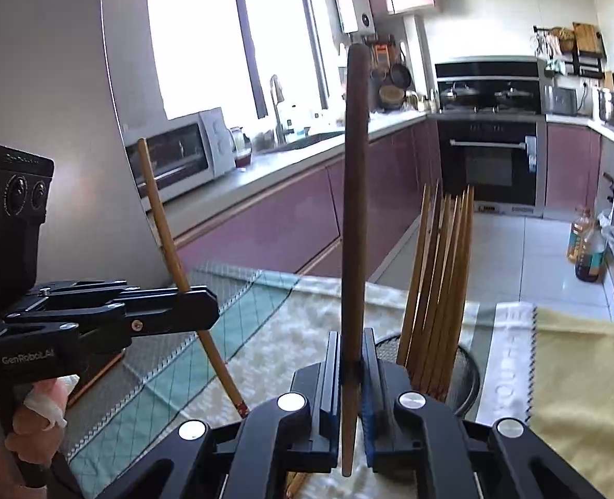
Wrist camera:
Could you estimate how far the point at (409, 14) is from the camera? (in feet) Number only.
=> 6.9
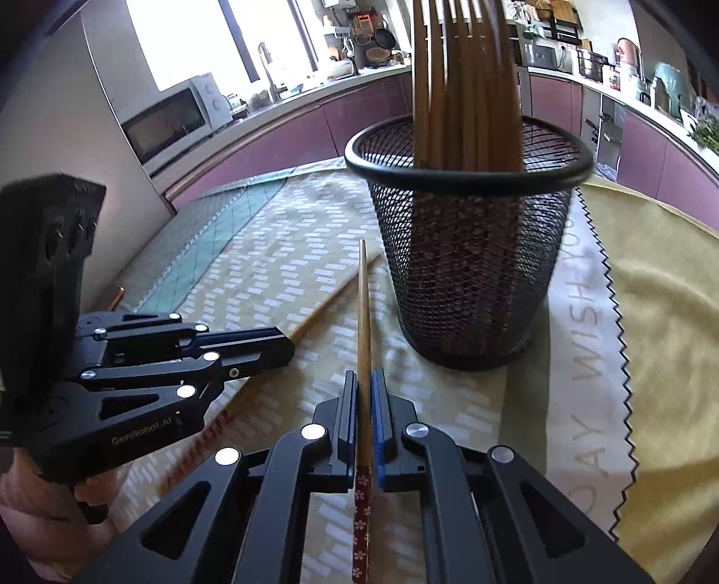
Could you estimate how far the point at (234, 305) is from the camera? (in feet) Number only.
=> 0.7
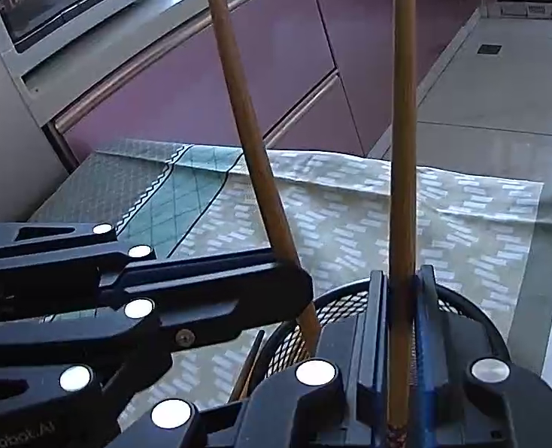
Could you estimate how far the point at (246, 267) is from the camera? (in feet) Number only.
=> 0.5
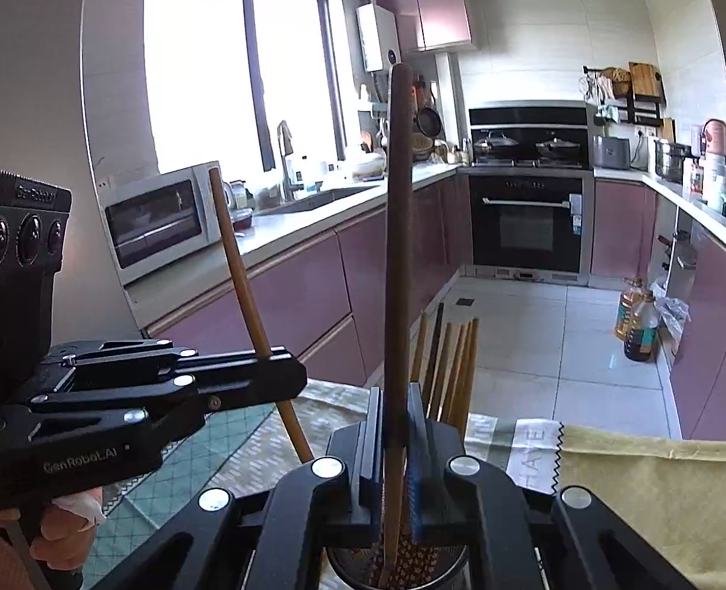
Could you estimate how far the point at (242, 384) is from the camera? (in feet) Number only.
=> 0.4
